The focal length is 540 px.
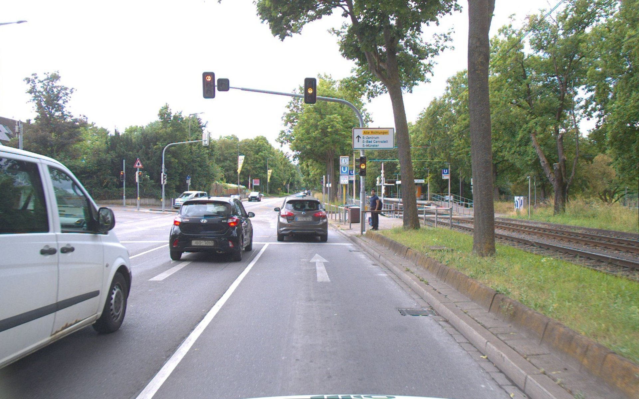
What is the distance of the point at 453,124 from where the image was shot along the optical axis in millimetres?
54656

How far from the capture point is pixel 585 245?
1785 cm

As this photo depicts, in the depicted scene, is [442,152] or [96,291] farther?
[442,152]

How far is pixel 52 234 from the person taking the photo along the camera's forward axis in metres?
4.52

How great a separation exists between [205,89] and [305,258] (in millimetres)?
11619

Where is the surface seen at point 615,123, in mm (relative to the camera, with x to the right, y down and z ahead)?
(15777, -3779, 29166)

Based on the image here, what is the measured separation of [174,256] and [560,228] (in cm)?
2006

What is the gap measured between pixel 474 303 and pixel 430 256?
3.38 metres

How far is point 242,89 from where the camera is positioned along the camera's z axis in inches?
897

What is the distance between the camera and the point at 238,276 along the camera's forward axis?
1051 centimetres

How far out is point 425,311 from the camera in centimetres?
742

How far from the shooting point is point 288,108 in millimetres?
59166

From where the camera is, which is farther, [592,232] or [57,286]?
[592,232]

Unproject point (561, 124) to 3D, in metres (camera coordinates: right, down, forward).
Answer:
(19.40, -5.63, 43.97)

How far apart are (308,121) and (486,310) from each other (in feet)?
150

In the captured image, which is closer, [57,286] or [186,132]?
[57,286]

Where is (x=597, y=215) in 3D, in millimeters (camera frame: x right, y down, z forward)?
(13337, 903, 26308)

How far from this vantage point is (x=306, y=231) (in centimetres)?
1776

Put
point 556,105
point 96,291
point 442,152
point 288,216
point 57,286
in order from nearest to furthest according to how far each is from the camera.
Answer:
point 57,286
point 96,291
point 288,216
point 556,105
point 442,152

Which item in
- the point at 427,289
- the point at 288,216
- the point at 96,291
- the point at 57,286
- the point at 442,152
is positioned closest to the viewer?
the point at 57,286

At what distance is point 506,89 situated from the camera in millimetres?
37541

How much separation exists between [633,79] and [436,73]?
1507cm

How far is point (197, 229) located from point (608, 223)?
63.9ft
